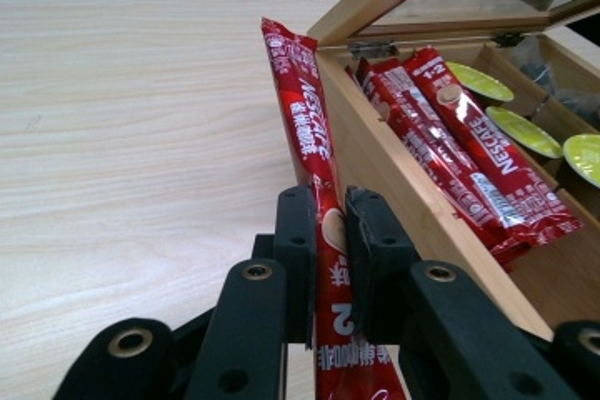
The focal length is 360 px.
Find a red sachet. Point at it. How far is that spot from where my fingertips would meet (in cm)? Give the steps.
Where the fingertips would meet: at (329, 224), depth ≈ 11.4 cm
Red sachet: at (552, 222), depth ≈ 18.4 cm
Forward = object depth - fingertip depth = 18.4 - 11.4 = 7.0 cm
Right of the fingertips ≈ 12.0 cm
Down from the fingertips ≈ 0.4 cm
Total distance = √(forward² + right² + down²) = √(7.0² + 12.0² + 0.4²) = 13.9 cm
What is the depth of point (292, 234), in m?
0.080
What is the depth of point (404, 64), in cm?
25.4
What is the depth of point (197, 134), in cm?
28.6
